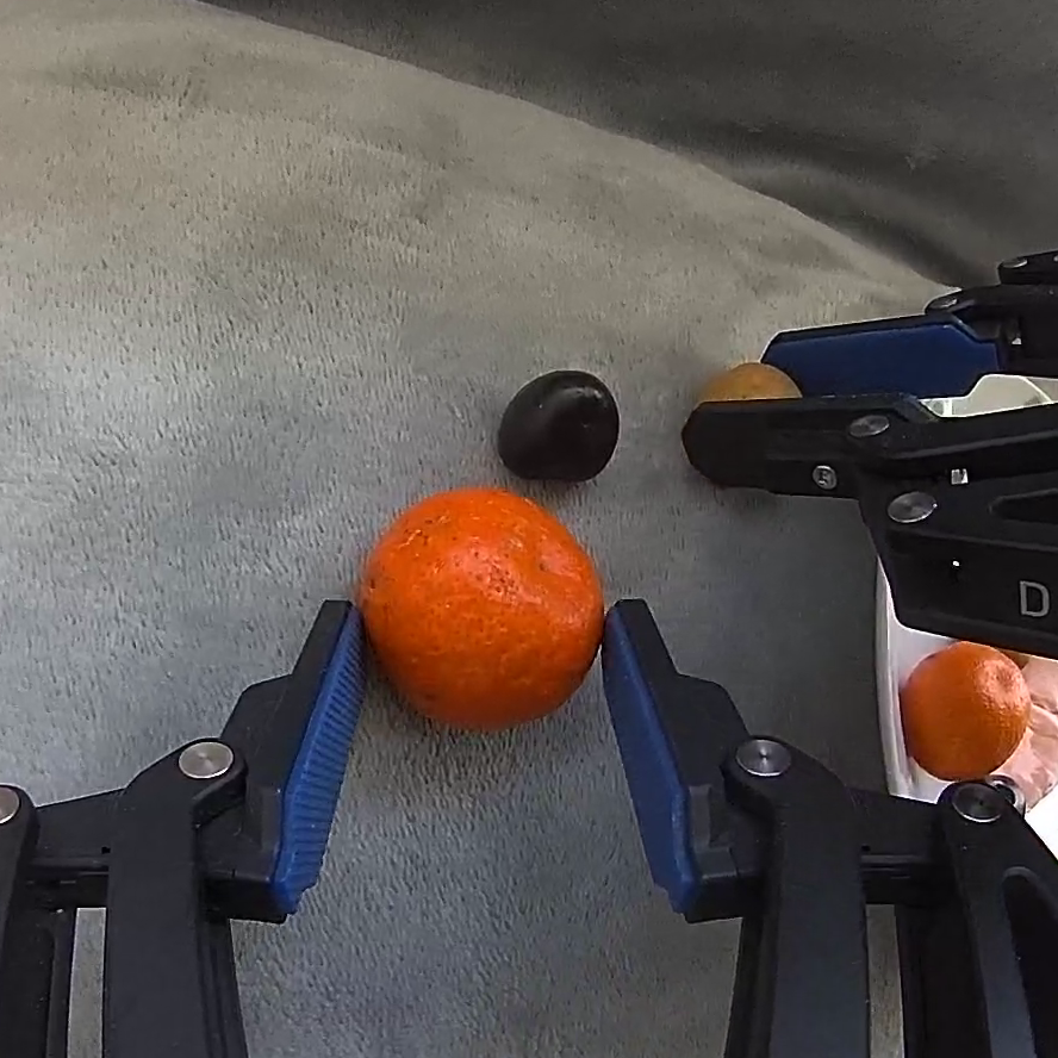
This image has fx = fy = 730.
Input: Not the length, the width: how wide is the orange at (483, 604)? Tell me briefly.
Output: Just about 3.7 centimeters.
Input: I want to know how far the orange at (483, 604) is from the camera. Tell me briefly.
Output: Approximately 10.4 centimeters.
